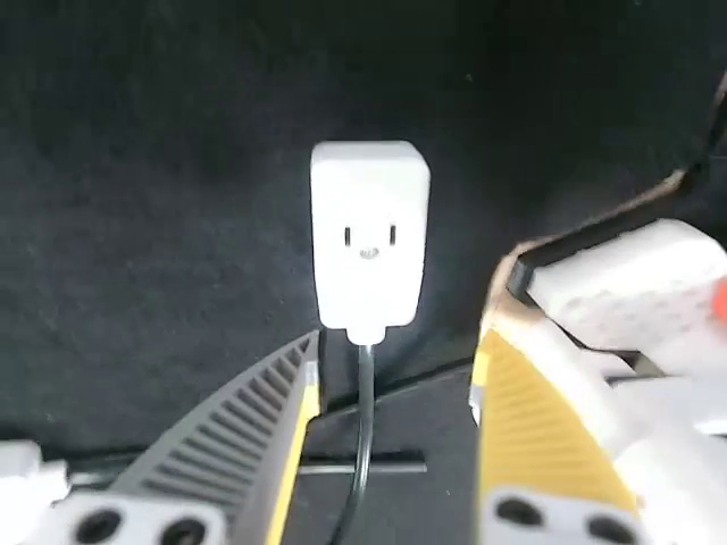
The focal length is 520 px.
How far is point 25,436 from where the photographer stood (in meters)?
0.18

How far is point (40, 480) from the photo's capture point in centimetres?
16.9

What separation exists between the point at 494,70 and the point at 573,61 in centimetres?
2.3

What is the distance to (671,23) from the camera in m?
0.14

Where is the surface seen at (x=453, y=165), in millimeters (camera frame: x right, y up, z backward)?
(31, 30, -156)

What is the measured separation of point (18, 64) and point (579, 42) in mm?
145

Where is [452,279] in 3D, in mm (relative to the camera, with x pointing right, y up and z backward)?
(35, -5, -176)

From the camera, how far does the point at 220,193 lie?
0.486 ft

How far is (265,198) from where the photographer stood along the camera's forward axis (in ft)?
0.50

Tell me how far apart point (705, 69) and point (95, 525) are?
0.619 ft

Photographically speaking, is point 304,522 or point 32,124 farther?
point 304,522

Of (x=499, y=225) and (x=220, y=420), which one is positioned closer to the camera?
(x=220, y=420)

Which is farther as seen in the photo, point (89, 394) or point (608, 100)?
point (89, 394)

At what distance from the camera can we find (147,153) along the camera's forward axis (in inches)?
5.49

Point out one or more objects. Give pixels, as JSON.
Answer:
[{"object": "white outlet socket", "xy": [370, 232]}]

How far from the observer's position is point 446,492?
0.765 feet

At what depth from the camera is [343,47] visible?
135 millimetres
